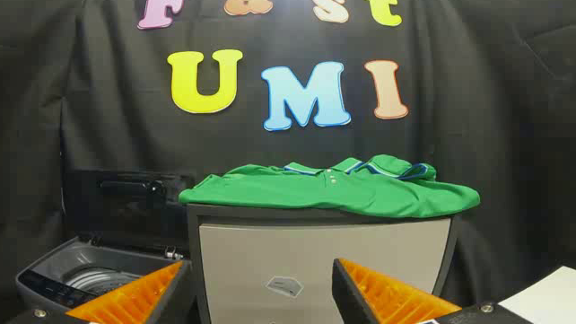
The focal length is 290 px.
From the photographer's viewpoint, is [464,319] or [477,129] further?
[477,129]

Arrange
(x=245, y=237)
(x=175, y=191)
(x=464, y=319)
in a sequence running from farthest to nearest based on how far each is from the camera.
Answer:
(x=175, y=191), (x=245, y=237), (x=464, y=319)

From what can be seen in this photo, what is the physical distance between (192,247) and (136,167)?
2.804ft

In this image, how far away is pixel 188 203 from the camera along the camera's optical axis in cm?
39.1

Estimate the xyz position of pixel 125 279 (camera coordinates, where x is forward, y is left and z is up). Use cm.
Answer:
(62.3, 41.3, -36.1)

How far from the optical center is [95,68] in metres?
1.04

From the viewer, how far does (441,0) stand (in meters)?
1.07

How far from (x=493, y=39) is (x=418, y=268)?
102.7cm

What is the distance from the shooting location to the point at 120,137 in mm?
1077

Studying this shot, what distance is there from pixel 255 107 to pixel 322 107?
0.28 metres

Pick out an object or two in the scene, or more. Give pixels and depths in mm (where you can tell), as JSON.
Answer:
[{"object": "green polo shirt", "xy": [333, 188], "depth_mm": 447}, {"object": "beige cabinet", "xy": [315, 319], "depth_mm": 417}, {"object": "grey top-loading washing machine", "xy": [82, 278], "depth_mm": 602}, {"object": "white sheet", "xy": [566, 301]}]

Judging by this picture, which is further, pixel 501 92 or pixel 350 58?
pixel 350 58

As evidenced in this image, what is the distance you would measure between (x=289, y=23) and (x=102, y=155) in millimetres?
1066

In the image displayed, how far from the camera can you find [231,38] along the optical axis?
121.6 centimetres

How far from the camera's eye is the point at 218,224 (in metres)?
0.40

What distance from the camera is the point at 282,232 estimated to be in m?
0.39

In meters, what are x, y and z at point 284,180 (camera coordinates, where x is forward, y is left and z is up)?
(0.552, 0.006, -0.041)

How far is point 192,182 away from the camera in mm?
679
